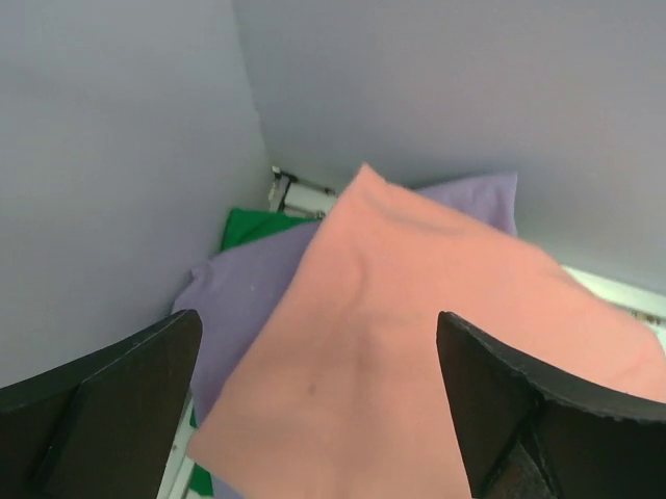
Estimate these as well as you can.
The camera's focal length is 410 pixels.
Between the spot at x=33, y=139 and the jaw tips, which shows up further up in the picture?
The spot at x=33, y=139.
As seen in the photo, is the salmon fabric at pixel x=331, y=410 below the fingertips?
Yes.
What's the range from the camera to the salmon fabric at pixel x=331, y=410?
24.1 centimeters.
